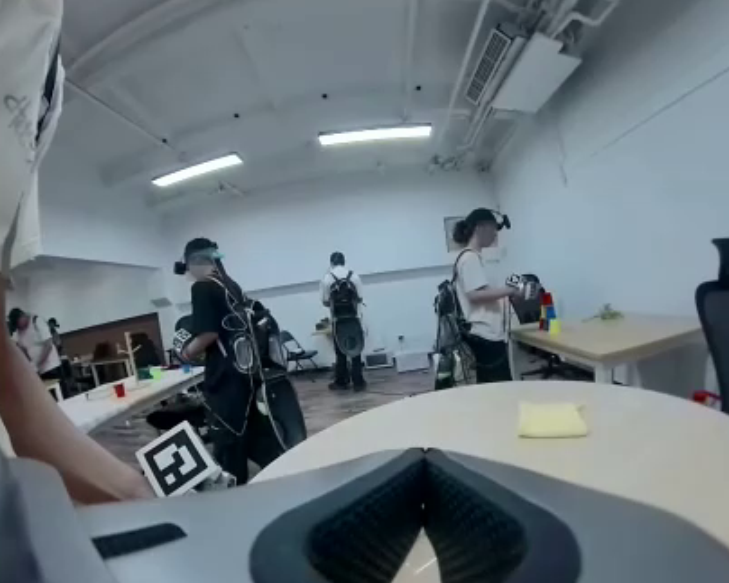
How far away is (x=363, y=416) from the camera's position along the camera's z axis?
0.735 m

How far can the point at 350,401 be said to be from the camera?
272.9 cm

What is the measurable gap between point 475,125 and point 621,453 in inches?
137.16

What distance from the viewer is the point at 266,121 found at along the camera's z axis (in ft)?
9.928

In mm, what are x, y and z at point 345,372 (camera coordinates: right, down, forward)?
(-248, 979, 3254)

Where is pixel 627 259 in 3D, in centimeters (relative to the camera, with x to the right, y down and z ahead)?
(195.6, -30.8, 148.8)

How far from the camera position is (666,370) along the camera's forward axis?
1065mm

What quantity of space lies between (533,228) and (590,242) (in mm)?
1007

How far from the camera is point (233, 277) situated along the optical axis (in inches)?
167.56

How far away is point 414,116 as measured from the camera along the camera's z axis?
3070 millimetres

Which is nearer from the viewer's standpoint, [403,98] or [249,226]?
[403,98]

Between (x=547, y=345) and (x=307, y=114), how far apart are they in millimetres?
3390

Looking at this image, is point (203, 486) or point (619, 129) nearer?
point (203, 486)

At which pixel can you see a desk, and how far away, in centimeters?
(618, 340), 85.0 centimeters

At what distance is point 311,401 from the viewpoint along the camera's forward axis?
2.907 m

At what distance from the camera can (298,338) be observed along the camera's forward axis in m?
4.165

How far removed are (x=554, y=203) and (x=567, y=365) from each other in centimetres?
170.3

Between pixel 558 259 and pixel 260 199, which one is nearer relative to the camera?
pixel 558 259

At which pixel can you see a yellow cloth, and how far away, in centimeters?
(551, 423), 43.2 centimeters
